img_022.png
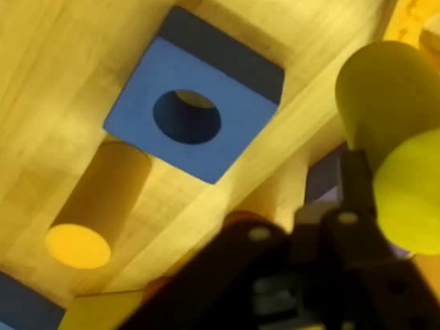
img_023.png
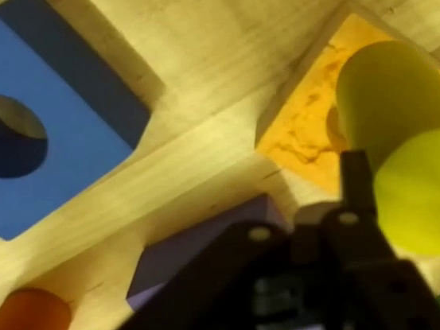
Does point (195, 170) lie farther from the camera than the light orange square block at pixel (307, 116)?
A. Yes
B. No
A.
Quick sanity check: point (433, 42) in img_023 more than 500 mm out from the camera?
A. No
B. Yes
A.
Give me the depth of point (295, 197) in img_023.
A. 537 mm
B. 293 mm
B.
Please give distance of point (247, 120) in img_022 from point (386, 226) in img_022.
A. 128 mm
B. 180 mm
B.
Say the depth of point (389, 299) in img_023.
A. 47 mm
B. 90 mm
B.
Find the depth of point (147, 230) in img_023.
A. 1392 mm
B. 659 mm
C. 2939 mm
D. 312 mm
D.
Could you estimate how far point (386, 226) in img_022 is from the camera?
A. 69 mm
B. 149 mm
B.
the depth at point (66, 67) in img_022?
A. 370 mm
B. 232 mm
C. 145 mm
A.
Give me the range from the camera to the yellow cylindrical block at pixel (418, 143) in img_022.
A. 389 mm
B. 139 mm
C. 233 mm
B.
